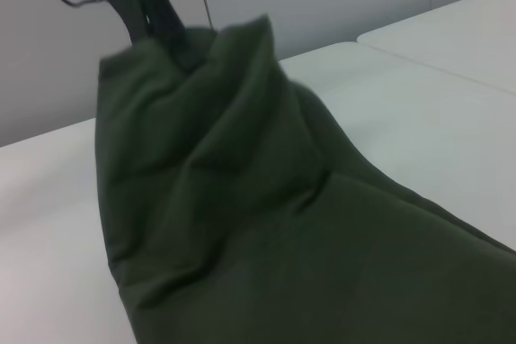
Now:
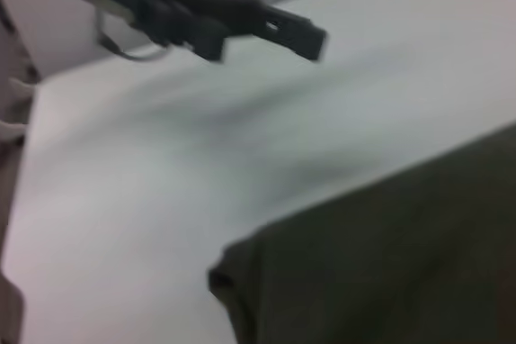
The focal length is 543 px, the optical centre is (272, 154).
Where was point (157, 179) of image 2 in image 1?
[72, 255]
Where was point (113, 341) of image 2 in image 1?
out of view
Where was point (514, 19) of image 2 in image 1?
[419, 97]
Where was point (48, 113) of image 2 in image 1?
out of view
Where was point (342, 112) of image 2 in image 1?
hidden
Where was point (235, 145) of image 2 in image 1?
hidden
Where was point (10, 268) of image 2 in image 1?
out of view
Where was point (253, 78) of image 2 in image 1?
hidden
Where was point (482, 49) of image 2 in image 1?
[391, 124]
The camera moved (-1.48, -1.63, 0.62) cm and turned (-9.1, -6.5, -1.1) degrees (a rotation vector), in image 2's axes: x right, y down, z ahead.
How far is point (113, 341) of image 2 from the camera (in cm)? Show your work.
Match in image 1: out of view, so can't triangulate
Estimated depth ≈ 34.8 cm
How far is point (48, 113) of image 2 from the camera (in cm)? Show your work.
Match in image 1: out of view, so can't triangulate
Estimated depth ≈ 68.6 cm
